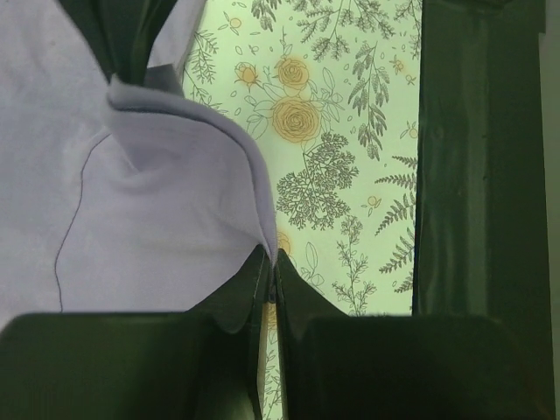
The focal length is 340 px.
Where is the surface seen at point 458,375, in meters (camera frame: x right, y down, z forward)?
(0.016, 0.014, 0.030)

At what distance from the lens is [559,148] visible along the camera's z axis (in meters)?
0.315

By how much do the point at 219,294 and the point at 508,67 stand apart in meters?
0.368

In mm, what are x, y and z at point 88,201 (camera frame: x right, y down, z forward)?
(-133, -8, 245)

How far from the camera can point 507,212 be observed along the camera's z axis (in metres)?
0.295

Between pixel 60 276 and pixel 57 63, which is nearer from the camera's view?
pixel 60 276

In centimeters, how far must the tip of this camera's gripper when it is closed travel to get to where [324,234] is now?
12.5

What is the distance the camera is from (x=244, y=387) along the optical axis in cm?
5.9

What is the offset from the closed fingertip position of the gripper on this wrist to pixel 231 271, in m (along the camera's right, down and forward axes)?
(-0.028, 0.024, 0.096)

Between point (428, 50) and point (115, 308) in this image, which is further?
point (428, 50)

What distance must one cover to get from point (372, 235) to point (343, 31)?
0.181 m

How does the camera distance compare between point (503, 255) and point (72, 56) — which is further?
point (503, 255)

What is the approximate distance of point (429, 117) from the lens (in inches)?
11.79

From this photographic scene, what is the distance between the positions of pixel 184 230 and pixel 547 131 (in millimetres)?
338

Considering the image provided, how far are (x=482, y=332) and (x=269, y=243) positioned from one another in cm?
11.1

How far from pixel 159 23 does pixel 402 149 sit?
0.214m

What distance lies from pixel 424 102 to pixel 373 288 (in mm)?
170

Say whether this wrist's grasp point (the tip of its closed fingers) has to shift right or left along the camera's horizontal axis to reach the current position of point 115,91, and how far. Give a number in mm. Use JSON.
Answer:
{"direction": "left", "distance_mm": 66}

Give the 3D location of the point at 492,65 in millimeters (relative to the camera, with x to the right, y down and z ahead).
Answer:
(206, -139, 319)

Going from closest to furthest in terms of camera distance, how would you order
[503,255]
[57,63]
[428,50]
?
1. [57,63]
2. [503,255]
3. [428,50]

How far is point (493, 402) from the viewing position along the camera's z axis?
0.028 meters

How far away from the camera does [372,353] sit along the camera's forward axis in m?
0.031

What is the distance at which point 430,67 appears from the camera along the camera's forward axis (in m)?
0.308

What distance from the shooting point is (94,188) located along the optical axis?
0.811ft

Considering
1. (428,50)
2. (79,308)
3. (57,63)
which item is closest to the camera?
(79,308)

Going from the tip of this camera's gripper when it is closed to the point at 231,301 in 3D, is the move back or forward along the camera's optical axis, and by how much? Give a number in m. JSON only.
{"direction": "back", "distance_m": 0.064}

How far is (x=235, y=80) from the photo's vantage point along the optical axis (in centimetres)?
27.8
